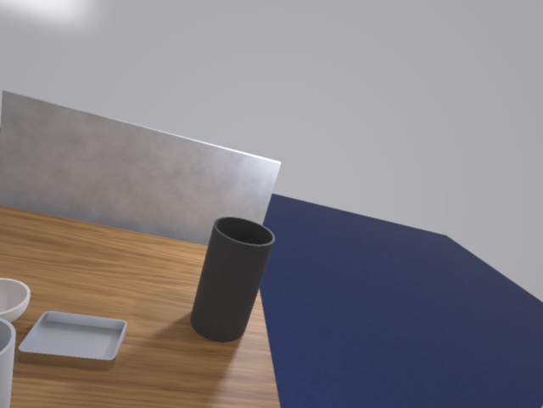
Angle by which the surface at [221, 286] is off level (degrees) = 90
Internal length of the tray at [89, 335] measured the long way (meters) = 0.13
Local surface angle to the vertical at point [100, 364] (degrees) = 1
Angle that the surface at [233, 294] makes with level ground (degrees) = 90
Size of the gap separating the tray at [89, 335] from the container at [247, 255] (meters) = 0.13
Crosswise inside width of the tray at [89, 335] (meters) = 0.09
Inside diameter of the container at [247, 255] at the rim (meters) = 0.12
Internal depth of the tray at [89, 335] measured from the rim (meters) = 0.02
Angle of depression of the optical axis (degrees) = 17
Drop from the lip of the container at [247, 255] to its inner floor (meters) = 0.22
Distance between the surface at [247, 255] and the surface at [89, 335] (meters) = 0.31
